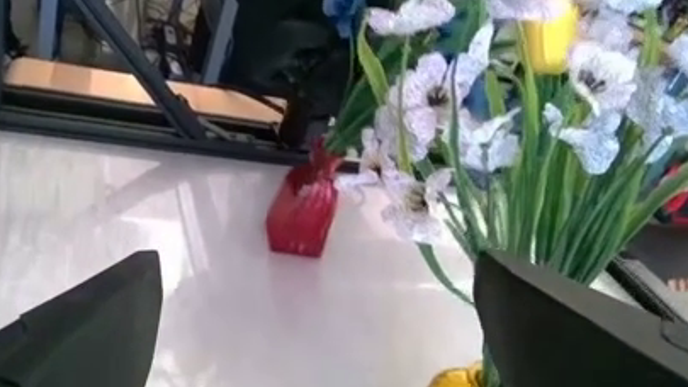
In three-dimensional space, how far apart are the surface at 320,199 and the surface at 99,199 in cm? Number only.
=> 21.0
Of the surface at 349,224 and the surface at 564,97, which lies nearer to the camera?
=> surface at 564,97
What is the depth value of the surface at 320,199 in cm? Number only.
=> 52.2
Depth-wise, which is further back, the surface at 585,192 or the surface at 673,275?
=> surface at 673,275
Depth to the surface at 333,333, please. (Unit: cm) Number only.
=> 47.1
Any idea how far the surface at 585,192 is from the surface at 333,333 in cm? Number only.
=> 25.0
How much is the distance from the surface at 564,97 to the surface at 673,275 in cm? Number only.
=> 312.4
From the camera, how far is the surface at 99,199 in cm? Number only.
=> 49.8
